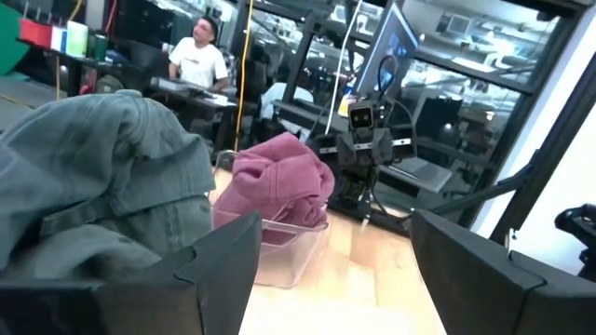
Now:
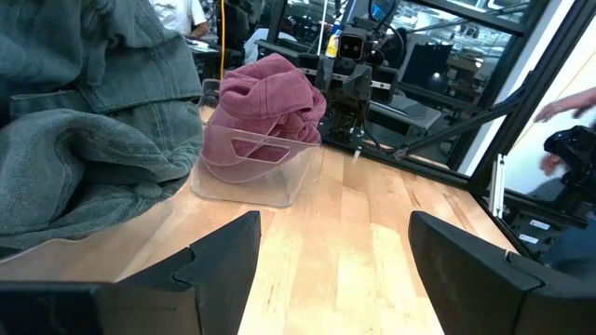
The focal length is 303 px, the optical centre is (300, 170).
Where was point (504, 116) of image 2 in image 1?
[513, 191]
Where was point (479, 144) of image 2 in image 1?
[489, 216]
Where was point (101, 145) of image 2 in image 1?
[117, 268]
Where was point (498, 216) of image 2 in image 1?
hidden
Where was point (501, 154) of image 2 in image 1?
[513, 229]
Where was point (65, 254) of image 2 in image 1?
out of view
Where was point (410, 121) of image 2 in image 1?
[420, 185]
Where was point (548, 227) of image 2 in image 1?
hidden
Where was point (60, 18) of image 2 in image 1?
[95, 151]
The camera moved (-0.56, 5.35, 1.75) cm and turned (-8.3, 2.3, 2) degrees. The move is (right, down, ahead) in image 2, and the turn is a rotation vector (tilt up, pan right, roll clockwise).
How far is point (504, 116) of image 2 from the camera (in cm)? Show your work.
Same point in image 1: (513, 191)
Lens distortion: small
Without the rotation = (513, 191) rotated by (8.3, -2.3, -2) degrees = (496, 140)
Disparity in y = 140 − 116 = 24 px
Pixels from centre = 140 − 170 = -30 px
Depth = (focal length × move down − pixels from centre × move ahead) / disparity = (303 × 5.35 − (-30) × 1.75) / 24 = (1621.05 − (-52.5)) / 24 = 1673.55 / 24 = 69.7 cm
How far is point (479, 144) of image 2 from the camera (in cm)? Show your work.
Same point in image 1: (489, 216)
Lens distortion: small
Without the rotation = (489, 216) rotated by (8.3, -2.3, -2) degrees = (471, 165)
Disparity in y = 165 − 144 = 21 px
Pixels from centre = 165 − 170 = -5 px
Depth = (focal length × move down − pixels from centre × move ahead) / disparity = (303 × 5.35 − (-5) × 1.75) / 21 = (1621.05 − (-8.75)) / 21 = 1629.8 / 21 = 77.6 cm
